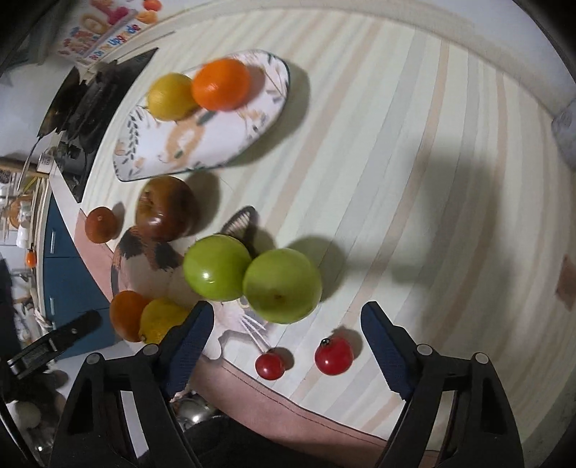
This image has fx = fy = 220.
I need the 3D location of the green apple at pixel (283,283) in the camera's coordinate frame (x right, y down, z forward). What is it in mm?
(-2, 23, 131)
